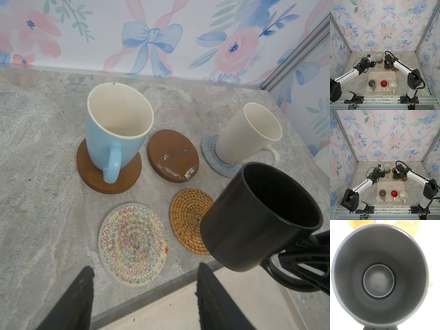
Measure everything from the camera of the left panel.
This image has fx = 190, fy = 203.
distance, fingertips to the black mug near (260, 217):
5.3 inches
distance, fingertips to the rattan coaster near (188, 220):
9.2 inches
